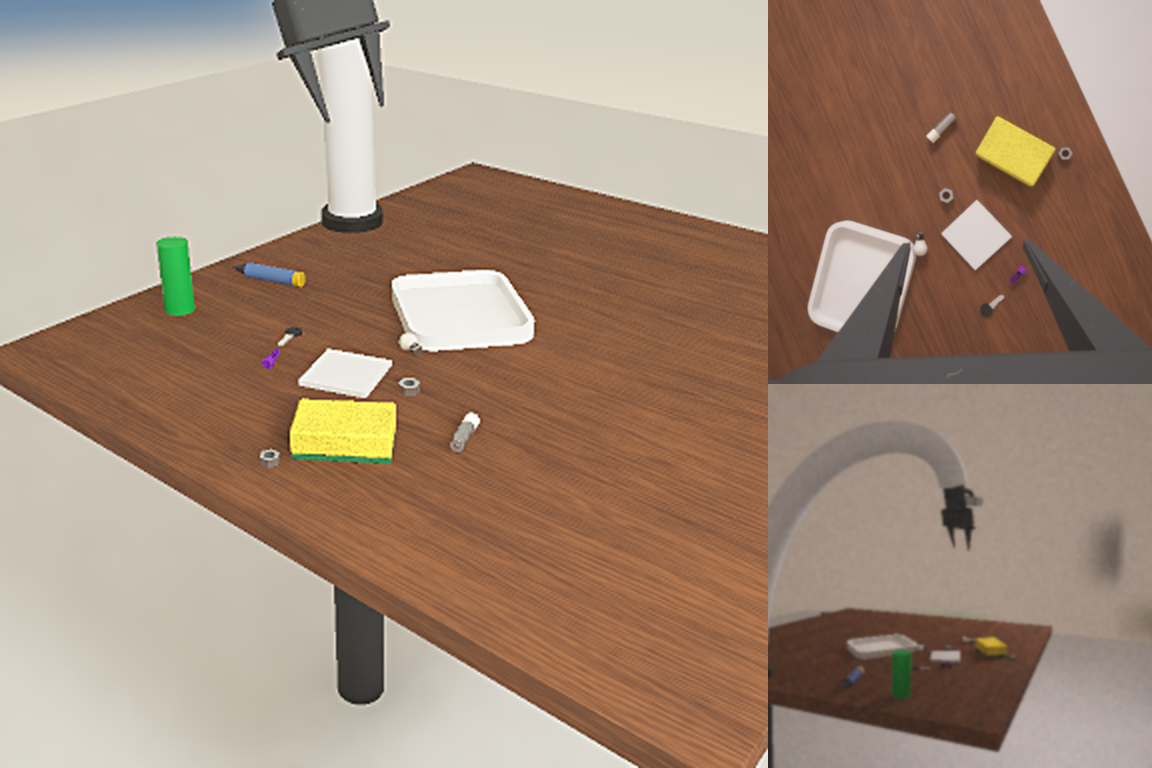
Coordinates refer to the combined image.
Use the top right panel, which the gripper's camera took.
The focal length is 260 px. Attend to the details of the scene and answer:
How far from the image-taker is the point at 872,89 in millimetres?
409

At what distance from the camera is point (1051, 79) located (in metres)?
0.384

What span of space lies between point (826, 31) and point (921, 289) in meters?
0.437

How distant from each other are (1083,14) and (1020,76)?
1.223m

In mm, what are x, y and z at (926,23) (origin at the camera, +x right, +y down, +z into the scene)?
(-51, -257, 399)

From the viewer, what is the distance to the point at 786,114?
423 millimetres

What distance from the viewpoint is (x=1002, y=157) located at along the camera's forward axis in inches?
14.27

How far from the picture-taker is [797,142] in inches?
16.62

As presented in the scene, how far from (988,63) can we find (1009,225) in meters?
0.244

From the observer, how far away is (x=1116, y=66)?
126.1 cm

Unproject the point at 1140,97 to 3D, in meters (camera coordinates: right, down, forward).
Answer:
(0.849, -0.447, 1.254)

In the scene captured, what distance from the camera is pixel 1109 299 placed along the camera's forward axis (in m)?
0.383

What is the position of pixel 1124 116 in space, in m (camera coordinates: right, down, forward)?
(0.784, -0.355, 1.262)

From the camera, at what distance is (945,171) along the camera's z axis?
1.315 ft

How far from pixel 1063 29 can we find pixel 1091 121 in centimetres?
117.1

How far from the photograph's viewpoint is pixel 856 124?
41.2 centimetres
